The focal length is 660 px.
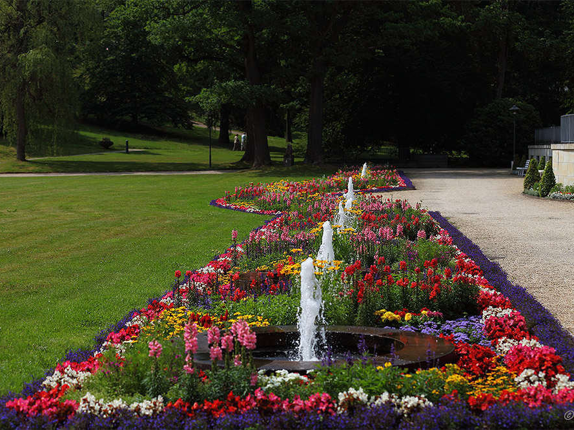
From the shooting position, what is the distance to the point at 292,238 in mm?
10727

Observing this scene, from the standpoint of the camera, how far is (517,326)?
5992 millimetres

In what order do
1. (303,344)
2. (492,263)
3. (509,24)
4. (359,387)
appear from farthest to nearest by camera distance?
1. (509,24)
2. (492,263)
3. (303,344)
4. (359,387)

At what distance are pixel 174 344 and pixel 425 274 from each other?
3.51m

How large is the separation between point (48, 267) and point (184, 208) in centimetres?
798

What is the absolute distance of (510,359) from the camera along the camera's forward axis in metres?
5.13

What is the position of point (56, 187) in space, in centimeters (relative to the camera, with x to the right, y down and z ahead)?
(-877, -103, 2525)

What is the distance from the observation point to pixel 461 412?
164 inches

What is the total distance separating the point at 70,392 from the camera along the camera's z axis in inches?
191

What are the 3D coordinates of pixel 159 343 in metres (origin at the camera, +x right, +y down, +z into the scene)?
(-0.93, 0.94, 4.79)

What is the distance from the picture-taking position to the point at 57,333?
6.74 metres

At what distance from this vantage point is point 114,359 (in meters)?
5.09

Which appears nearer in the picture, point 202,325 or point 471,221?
point 202,325

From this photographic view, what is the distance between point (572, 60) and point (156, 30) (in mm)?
27241

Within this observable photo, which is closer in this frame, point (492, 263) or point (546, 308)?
point (546, 308)

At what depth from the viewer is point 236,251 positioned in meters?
10.0

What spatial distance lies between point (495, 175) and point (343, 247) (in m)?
24.7

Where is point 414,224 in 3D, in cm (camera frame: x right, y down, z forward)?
(221, 17, 1142)

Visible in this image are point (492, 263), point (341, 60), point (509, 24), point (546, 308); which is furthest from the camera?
point (509, 24)

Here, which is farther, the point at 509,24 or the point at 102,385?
the point at 509,24

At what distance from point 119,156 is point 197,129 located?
2550cm

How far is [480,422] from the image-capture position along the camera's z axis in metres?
4.08

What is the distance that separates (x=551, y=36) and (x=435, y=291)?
4380cm
